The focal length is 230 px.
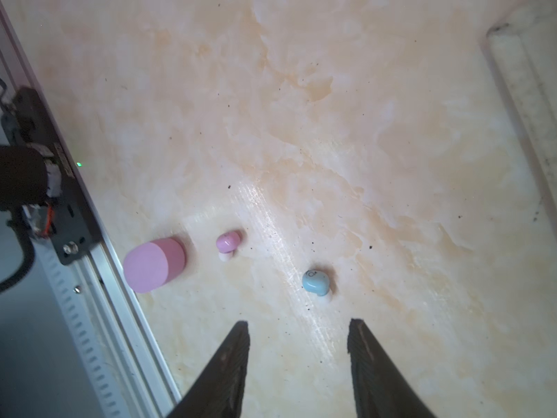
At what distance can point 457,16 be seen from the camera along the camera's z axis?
0.137 m

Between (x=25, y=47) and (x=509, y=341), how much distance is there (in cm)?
54.4

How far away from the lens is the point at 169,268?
21.8 centimetres

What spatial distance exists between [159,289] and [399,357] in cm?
23.2

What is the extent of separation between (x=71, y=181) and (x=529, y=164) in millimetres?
412

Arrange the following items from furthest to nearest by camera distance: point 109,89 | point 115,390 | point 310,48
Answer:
point 115,390 > point 109,89 > point 310,48

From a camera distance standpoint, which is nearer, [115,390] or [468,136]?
[468,136]

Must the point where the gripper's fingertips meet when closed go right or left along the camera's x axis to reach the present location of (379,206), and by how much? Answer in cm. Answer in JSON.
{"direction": "right", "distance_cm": 6.7}

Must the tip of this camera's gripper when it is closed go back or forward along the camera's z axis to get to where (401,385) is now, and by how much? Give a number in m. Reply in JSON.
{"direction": "back", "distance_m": 0.034}

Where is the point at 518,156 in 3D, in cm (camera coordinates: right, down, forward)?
(15.0, -3.1, 13.3)

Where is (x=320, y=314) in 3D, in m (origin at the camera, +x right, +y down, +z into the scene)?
(0.035, 0.081, 0.193)

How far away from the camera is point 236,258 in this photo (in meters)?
0.218

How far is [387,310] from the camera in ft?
0.566

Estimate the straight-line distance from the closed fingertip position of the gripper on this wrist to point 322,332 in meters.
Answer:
0.112

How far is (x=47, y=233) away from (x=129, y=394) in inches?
7.73

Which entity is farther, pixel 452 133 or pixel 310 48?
pixel 310 48

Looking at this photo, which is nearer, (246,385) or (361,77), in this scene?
(361,77)

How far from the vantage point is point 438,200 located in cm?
15.2

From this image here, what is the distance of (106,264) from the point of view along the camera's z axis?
0.282 meters

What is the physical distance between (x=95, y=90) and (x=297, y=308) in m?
0.295

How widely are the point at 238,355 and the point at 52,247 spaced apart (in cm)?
34.6

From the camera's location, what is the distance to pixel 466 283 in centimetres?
15.1

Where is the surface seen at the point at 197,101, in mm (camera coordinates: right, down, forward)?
(-73, -92, 216)

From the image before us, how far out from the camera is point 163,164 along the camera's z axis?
23.8 centimetres

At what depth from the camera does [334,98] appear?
17.1cm

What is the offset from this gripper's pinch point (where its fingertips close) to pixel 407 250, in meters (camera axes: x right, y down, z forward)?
(0.085, -0.020, 0.067)

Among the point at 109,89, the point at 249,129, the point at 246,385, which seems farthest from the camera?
the point at 109,89
